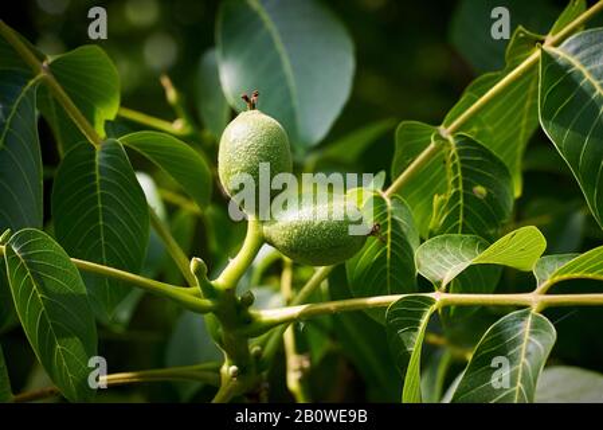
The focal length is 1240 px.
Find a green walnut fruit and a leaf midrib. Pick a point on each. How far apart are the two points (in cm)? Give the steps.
Green walnut fruit: pixel (318, 233), depth ≈ 38.2 cm
Leaf midrib: pixel (47, 320), depth ≈ 38.0 cm
Difference in the image plane ≈ 8.7 cm
Depth difference = 38.2 - 38.0 = 0.2 cm
Straight-line distance = √(difference in the image plane² + depth difference²) = √(8.7² + 0.2²) = 8.7 cm
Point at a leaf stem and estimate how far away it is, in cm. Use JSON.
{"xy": [138, 376], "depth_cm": 42.2}
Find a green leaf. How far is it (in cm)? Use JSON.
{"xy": [101, 217], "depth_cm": 42.2}
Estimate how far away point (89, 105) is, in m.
0.46
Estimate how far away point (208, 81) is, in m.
0.57
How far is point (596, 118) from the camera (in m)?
0.39
